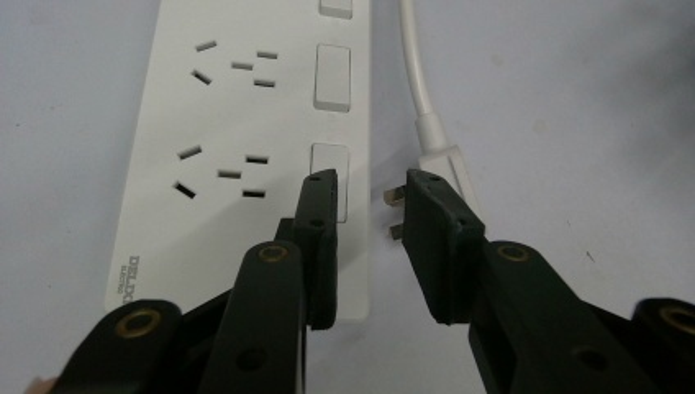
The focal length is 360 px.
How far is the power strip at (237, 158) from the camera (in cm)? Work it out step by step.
Physical size: about 8.2 cm
Edges: (131, 158), (367, 160)
Size in pixels = sqrt((367 - 131)^2 + (160 - 158)^2) = 236 px
Distance from the camera = focal length * physical size / size in pixels = 360 * 8.2 / 236 = 12.5 cm
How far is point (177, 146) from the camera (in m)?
0.12
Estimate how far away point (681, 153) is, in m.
0.20
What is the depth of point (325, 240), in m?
0.08
